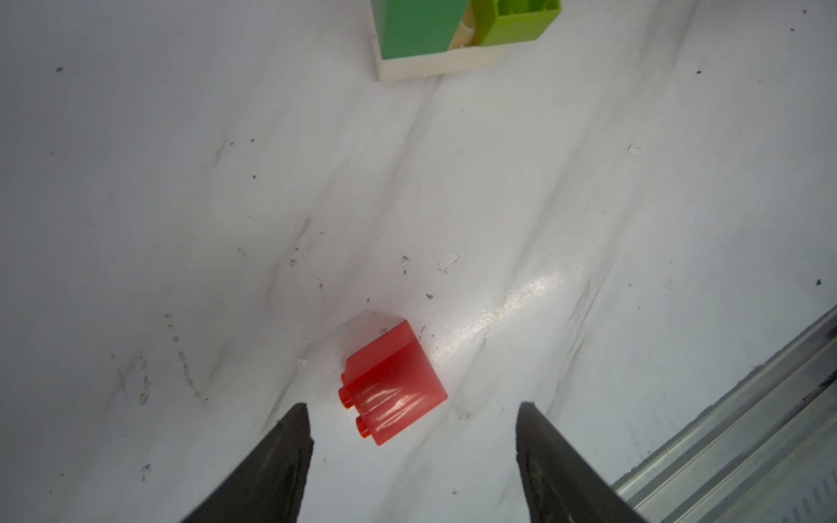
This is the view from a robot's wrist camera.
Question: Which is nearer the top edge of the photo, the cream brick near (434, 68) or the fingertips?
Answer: the cream brick near (434, 68)

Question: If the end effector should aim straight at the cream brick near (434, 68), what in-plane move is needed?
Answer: 1.0 centimeters right, then 10.0 centimeters up

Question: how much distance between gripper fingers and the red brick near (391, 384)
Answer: 3.7 centimeters

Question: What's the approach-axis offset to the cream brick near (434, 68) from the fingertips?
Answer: 11.1 centimeters

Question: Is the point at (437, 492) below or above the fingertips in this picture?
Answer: below

